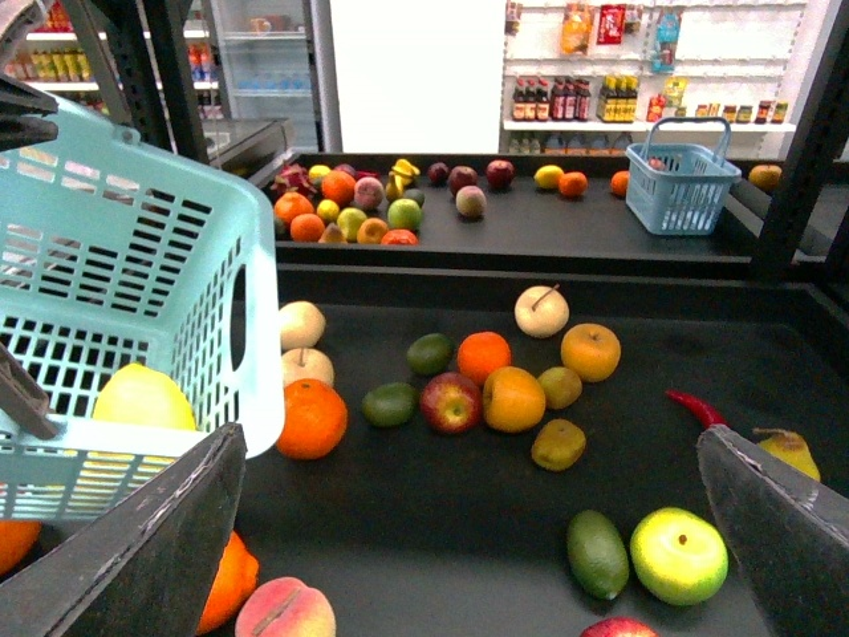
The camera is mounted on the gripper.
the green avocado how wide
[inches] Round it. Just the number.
2
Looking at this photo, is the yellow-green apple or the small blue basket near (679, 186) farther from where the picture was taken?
small blue basket
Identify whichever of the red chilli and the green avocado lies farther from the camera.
red chilli
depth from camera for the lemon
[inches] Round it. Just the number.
16
